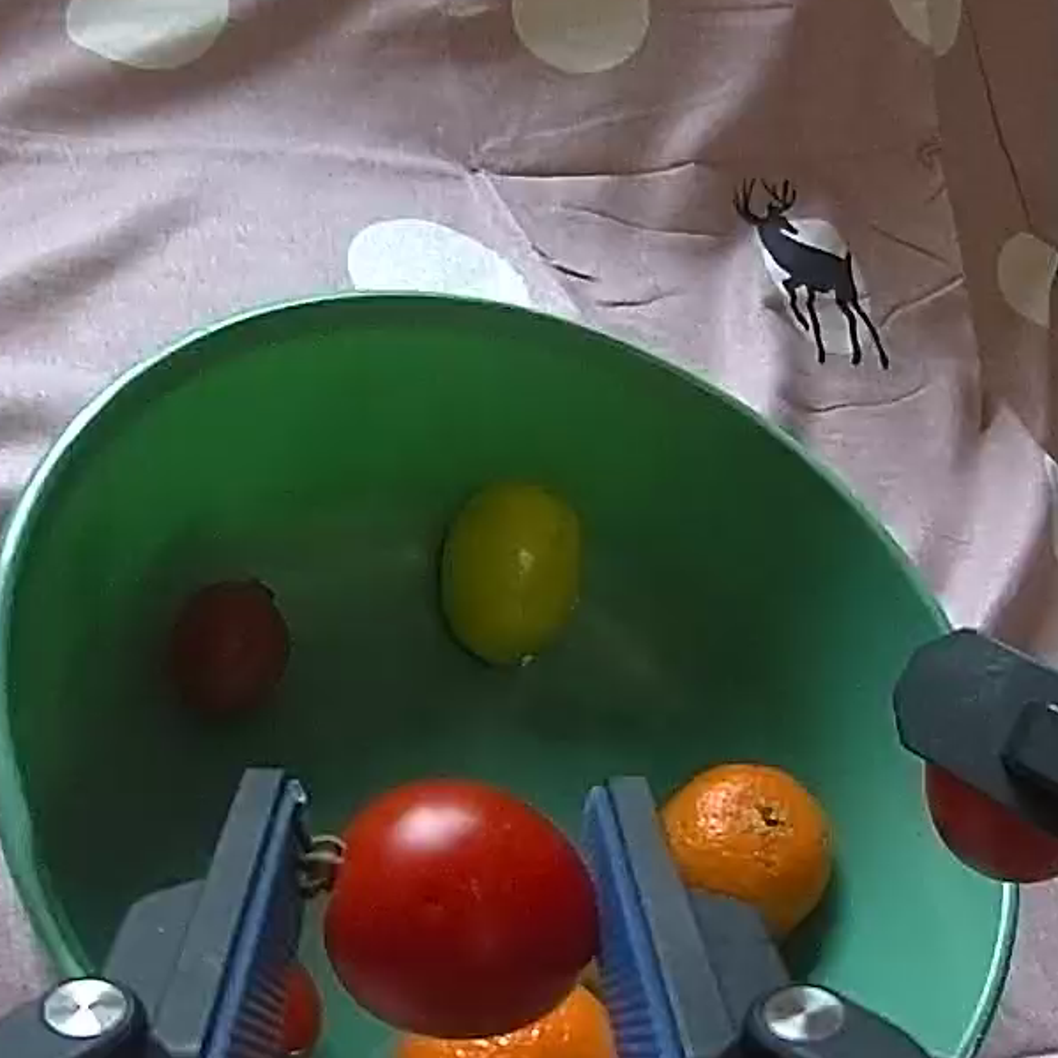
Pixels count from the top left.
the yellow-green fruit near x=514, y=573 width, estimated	1.4 inches
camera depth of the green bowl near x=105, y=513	8.1 inches
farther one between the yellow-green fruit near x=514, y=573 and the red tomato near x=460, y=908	the yellow-green fruit
